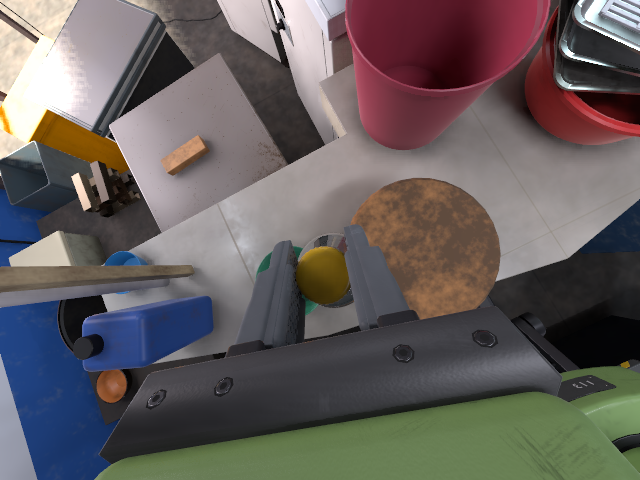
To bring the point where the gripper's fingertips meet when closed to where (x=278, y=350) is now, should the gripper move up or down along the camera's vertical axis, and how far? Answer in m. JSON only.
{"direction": "down", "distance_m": 0.021}

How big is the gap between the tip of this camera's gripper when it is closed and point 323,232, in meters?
0.403

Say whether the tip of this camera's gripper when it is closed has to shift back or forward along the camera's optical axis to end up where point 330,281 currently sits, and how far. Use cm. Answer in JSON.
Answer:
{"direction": "back", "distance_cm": 2.2}

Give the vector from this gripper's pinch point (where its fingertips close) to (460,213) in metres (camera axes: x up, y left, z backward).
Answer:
(0.047, -0.208, -0.221)

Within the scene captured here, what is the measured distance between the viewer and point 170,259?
589 millimetres

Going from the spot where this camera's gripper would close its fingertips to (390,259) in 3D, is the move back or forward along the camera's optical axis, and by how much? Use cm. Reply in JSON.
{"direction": "forward", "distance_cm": 22.6}

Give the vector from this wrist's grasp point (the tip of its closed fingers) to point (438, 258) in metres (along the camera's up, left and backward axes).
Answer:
(-0.020, -0.174, -0.219)

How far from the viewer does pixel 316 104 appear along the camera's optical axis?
105.2 centimetres

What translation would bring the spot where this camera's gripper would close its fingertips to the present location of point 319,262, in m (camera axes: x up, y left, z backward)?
(-0.004, 0.002, 0.021)

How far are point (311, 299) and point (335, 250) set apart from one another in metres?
0.029

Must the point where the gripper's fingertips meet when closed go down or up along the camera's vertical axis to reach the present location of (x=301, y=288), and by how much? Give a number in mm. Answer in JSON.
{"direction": "down", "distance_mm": 18}

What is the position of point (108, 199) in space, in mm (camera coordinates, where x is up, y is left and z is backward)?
(137, 714, -848)

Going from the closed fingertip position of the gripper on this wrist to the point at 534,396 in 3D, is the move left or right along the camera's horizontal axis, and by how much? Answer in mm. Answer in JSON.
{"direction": "right", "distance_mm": 36}

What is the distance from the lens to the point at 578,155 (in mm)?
514

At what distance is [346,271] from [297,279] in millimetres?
26

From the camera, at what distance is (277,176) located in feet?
1.902

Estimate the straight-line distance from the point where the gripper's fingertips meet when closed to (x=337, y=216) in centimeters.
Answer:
40.9

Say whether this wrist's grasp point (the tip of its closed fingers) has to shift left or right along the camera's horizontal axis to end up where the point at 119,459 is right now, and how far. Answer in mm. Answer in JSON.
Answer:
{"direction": "left", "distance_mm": 45}

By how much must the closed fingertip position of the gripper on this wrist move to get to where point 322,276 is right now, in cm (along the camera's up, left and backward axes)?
(-1.1, 0.0, 2.2)

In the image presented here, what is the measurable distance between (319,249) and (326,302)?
1.09 inches
